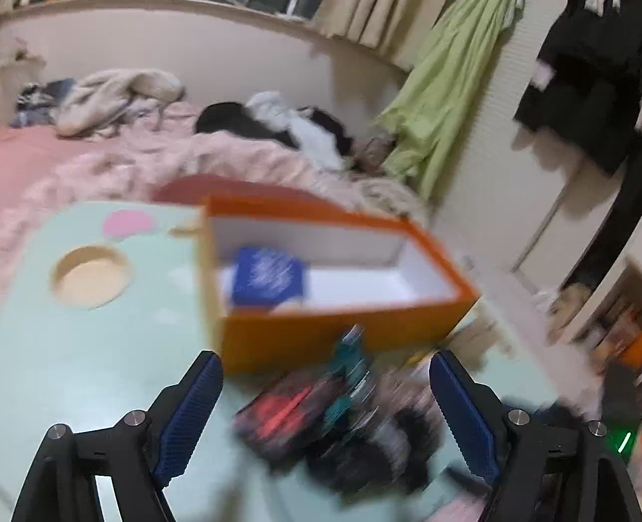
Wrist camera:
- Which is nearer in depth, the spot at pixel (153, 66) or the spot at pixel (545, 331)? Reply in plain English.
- Looks like the spot at pixel (545, 331).
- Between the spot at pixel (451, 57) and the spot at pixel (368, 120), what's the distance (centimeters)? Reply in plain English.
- Roughly 62.6 cm in a straight line.
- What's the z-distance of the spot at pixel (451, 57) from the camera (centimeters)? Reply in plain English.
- About 90.3 cm from the camera.
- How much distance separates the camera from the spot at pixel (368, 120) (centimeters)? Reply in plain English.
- 147.7 cm, roughly.
